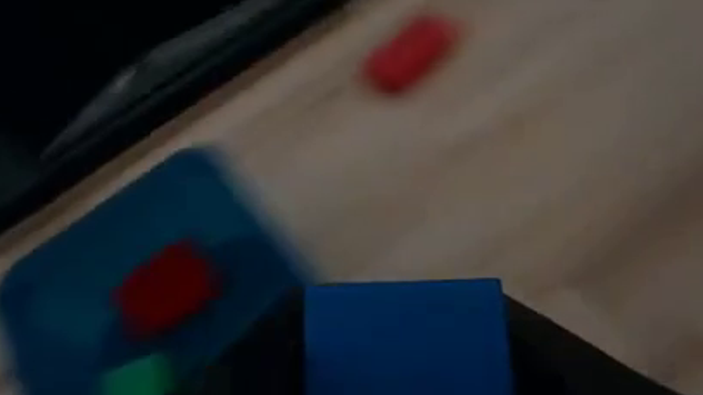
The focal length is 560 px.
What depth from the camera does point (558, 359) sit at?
2.84 inches

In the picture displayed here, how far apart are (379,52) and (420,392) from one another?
0.302 m

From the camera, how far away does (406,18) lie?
15.12 inches

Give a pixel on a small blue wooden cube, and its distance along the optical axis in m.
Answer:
(406,383), 0.074 m

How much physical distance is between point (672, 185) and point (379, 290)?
0.836 feet

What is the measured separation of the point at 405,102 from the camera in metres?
0.346

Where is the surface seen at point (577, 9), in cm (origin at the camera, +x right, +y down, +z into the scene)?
(14.2, -11.8, 35.5)

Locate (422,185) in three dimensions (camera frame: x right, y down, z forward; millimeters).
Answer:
(39, -7, 311)

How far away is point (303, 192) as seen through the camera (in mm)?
327

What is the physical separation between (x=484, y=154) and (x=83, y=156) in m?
0.258

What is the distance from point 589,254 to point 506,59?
13.7cm

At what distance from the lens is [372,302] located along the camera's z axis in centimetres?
7.9

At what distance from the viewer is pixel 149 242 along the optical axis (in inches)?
11.52

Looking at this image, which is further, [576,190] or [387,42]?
[387,42]

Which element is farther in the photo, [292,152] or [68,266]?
[292,152]

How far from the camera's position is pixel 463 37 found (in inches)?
14.33

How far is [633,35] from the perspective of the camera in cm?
33.5

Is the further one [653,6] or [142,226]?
[653,6]
